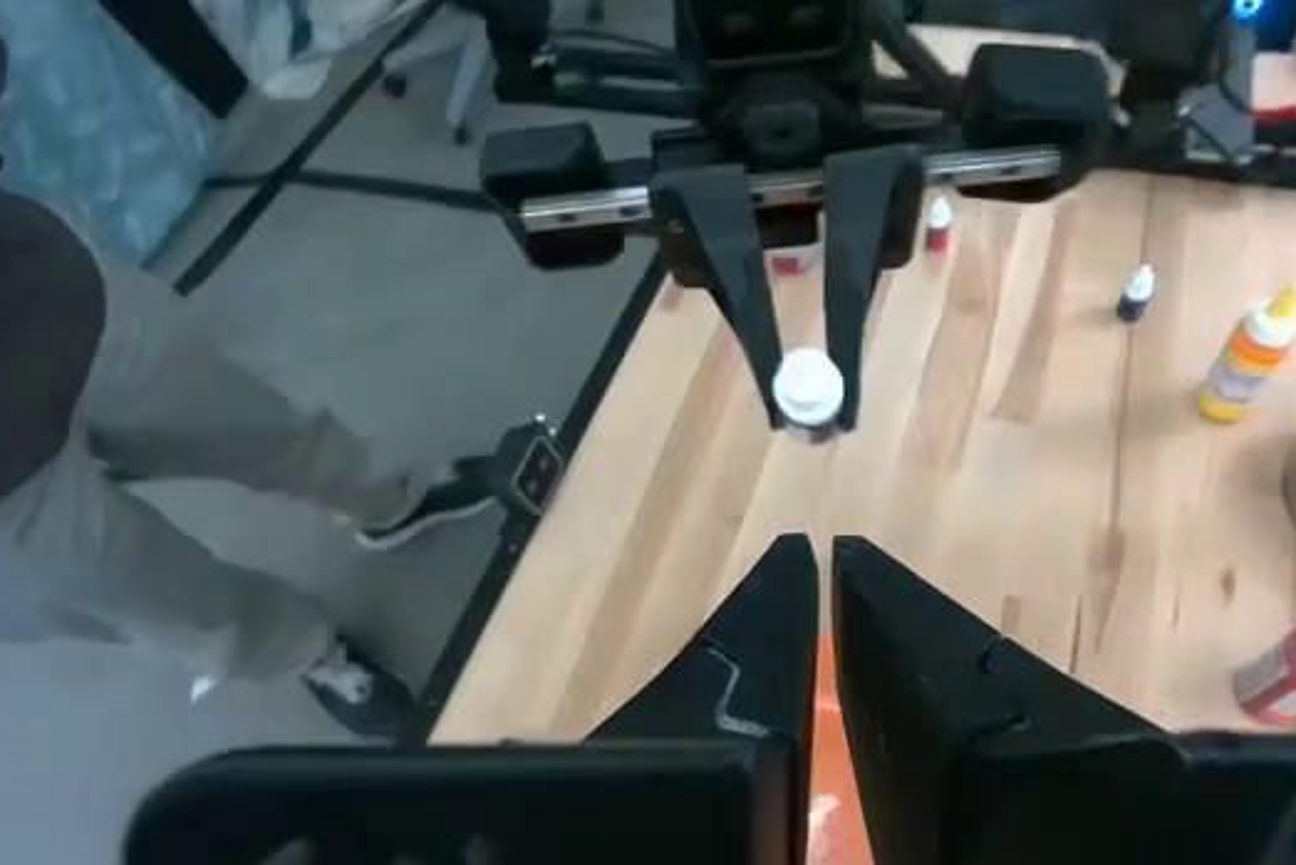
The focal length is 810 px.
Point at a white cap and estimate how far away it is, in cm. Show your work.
Position in the image: (809, 385)
Edges: (809, 348), (809, 427)
Size in the image = 427 − 348 = 79 px
True size ≈ 2.1 cm
Distance = focal length × true size ÷ size in the image = 810 × 2.1 ÷ 79 = 21.5 cm
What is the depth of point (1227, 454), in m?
0.540
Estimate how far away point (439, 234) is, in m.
2.071
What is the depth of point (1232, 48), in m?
0.650
